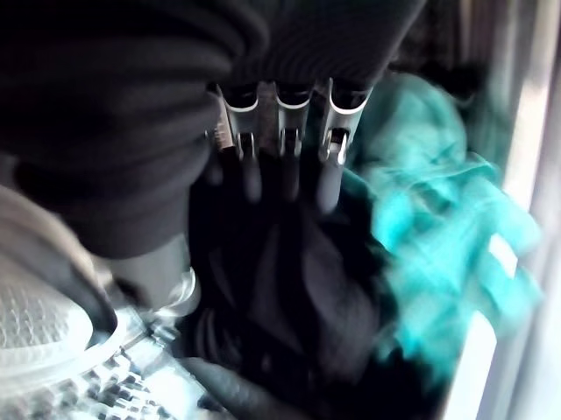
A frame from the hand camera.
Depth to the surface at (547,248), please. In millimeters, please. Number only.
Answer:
96
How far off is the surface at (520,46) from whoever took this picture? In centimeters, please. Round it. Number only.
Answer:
16
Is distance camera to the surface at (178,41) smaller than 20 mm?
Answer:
no
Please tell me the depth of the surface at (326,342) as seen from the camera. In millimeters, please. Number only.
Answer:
66
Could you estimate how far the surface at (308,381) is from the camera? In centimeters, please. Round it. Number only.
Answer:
7
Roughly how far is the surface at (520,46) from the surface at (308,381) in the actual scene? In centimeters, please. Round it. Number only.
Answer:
23
